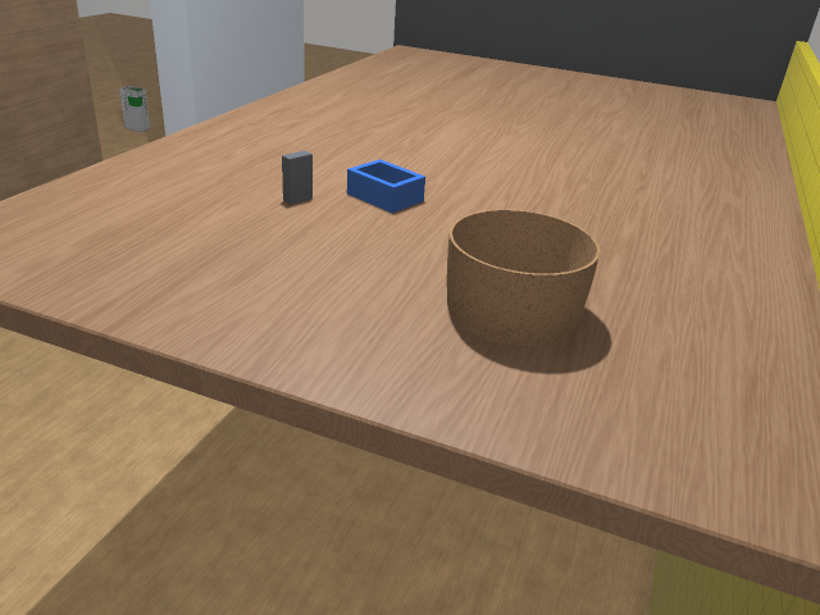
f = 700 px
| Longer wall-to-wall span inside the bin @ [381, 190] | 0.061 meters |
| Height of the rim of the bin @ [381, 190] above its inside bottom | 0.024 meters |
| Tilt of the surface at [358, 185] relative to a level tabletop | 90° |
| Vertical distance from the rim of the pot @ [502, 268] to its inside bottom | 0.067 meters |
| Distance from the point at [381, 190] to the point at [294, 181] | 0.100 meters |
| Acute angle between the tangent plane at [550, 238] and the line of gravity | 2° |
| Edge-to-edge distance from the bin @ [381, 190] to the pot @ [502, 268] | 0.169 meters |
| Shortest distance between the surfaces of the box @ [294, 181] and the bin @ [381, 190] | 0.045 meters |
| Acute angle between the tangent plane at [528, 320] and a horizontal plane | 85° |
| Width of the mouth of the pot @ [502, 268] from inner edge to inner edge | 0.124 meters |
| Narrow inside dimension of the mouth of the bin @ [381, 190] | 0.041 meters |
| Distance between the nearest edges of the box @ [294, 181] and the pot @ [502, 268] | 0.247 meters |
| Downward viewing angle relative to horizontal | 31° |
